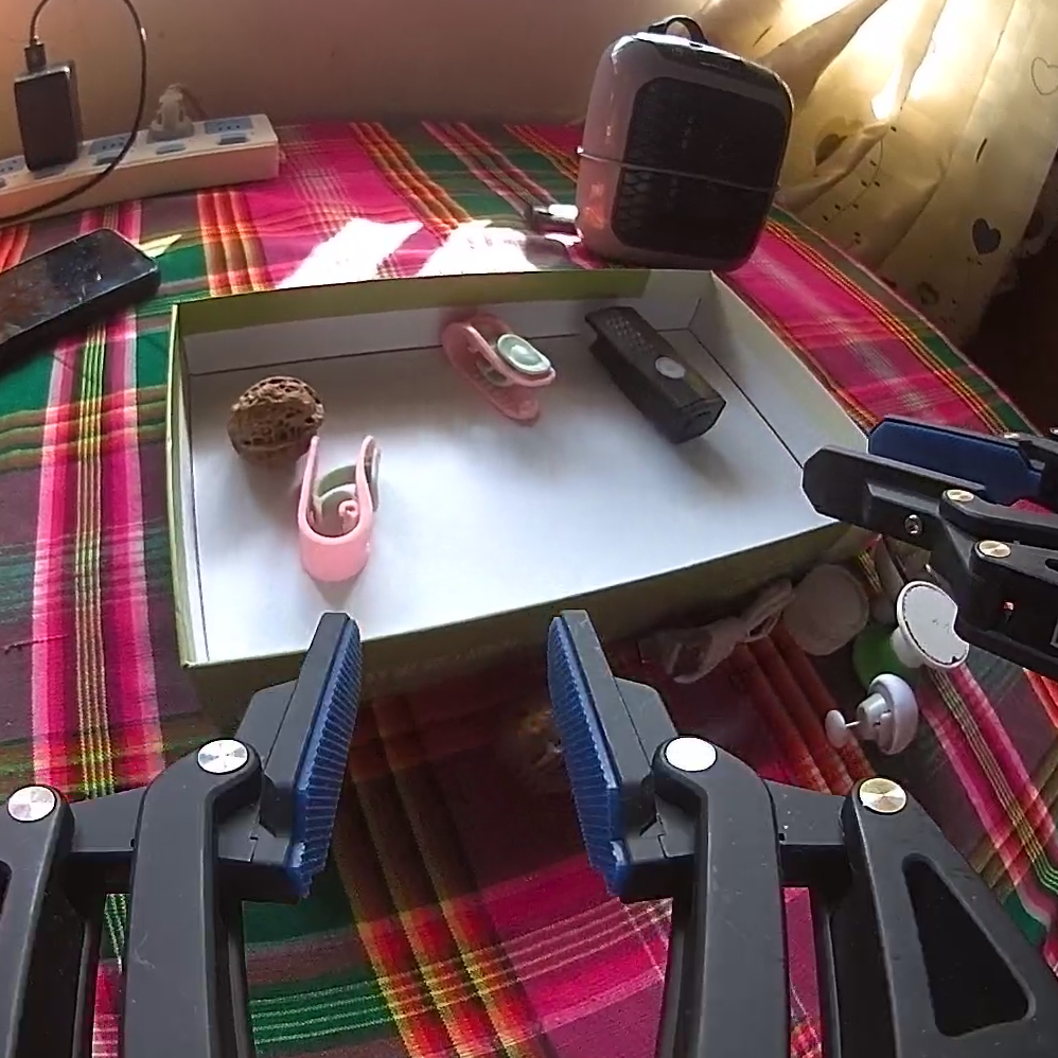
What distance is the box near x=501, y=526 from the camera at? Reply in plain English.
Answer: The box near x=501, y=526 sits 20.9cm from the camera.
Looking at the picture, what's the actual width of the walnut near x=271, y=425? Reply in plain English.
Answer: Width-wise, the walnut near x=271, y=425 comes in at 2.7cm.
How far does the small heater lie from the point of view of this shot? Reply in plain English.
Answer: The estimated depth of the small heater from the camera is 29.3cm.
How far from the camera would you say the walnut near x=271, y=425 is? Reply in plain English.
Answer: Seen from the camera, the walnut near x=271, y=425 lies at a depth of 19.7cm.
